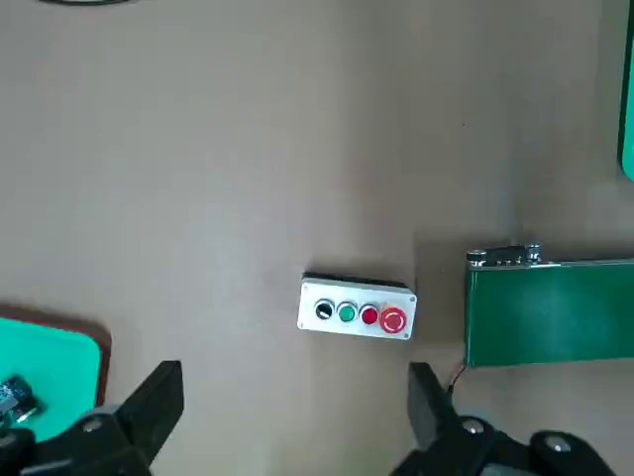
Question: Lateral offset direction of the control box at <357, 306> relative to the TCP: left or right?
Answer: right

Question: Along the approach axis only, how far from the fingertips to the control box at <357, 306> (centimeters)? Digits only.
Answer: 39.6

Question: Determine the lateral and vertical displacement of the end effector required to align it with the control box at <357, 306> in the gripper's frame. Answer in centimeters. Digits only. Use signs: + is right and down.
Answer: 5.7, 9.2

